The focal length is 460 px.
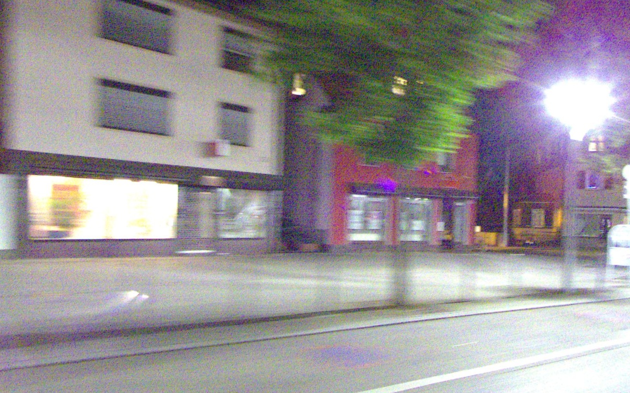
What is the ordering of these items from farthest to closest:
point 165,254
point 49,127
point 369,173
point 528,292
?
point 369,173 → point 165,254 → point 49,127 → point 528,292

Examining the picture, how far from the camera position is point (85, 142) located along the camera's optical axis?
14159 mm

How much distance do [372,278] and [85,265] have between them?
7.85 meters

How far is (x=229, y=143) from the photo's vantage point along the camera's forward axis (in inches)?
697

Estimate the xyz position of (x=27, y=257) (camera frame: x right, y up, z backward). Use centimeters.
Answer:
(-838, -170, -1267)

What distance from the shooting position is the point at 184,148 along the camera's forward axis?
1649cm

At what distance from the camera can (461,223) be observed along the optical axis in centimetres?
2484

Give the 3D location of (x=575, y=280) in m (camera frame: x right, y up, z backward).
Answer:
(7.35, -2.31, -13.38)

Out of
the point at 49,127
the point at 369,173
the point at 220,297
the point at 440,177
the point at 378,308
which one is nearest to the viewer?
the point at 378,308

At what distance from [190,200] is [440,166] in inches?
509

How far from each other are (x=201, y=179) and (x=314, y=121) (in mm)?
8678

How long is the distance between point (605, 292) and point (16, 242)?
51.4ft

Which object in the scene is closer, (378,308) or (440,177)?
(378,308)

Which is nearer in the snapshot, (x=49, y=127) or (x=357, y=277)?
(x=357, y=277)

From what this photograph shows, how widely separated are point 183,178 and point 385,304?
9.81 metres

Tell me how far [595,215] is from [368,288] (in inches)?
1478

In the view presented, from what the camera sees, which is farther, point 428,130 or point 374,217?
point 374,217

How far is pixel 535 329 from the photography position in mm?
6908

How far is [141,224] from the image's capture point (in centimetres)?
1566

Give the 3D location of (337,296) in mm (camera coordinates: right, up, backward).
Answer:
(431, -1893, -8931)

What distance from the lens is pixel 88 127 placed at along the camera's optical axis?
14250mm

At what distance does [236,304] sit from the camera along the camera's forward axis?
766cm

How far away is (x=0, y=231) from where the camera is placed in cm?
1257
